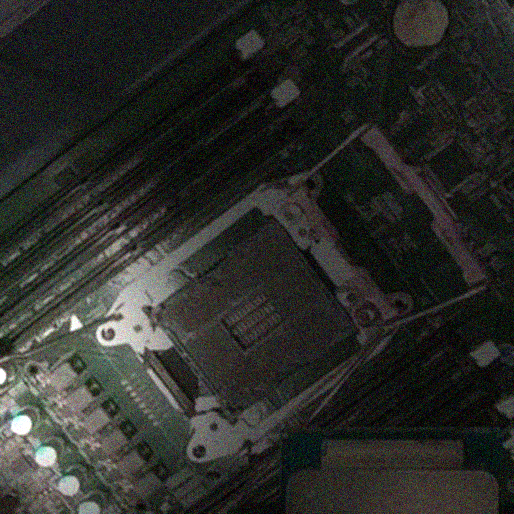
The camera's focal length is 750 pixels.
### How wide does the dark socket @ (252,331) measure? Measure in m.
0.058

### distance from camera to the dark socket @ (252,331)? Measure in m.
0.279

